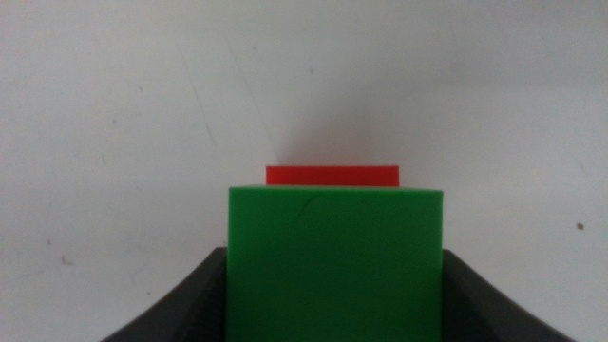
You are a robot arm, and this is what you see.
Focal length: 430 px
what's the real distance the green cube at 334,261 to point 228,311
I need it in metres.
Answer: 0.029 m.
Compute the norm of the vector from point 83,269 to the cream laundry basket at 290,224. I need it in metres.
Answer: Cream laundry basket not found.
